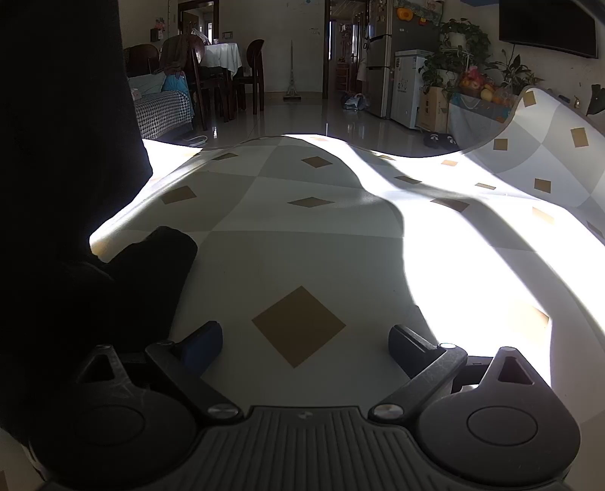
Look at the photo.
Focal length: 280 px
Operator: I want to know how far pixel (252, 232) is from the camera.
[1] 37.5 centimeters
[2] 24.2 centimeters
Robot: 2
Operator: I want to know how far pixel (239, 111) is from the camera.
[1] 84.4 centimeters
[2] 266.2 centimeters
[3] 149.9 centimeters
Robot: 2
Operator: I want to know how far pixel (190, 377) is from the camera.
[1] 10.1 centimeters
[2] 6.9 centimeters
Robot: 2
